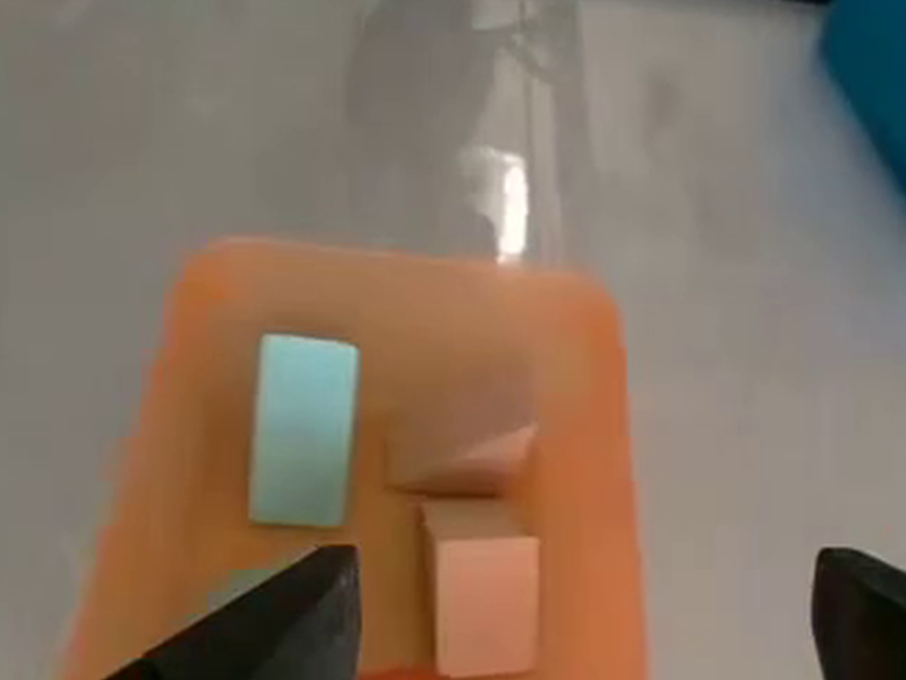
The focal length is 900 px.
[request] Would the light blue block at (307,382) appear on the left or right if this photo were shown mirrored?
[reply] Right.
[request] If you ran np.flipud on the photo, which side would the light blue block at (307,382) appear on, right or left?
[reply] Left.
